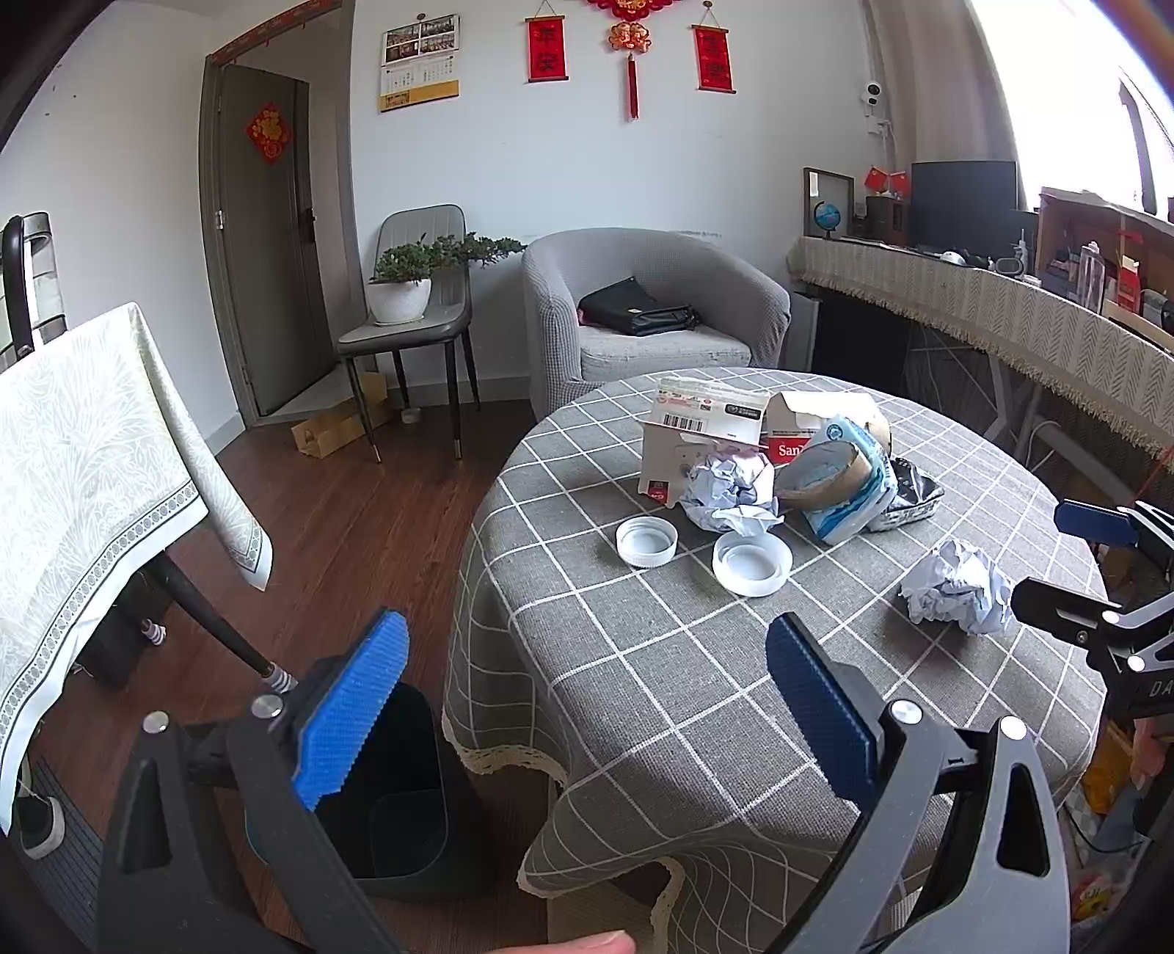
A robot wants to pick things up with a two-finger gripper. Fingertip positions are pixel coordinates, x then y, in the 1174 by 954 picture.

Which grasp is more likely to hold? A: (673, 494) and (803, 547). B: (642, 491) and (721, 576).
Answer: A

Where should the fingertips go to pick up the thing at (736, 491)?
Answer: [[660, 503], [787, 497]]

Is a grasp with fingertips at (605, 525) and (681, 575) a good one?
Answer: Yes

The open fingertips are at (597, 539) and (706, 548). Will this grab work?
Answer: No

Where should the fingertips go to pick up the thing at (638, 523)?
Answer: [[613, 522], [684, 571]]

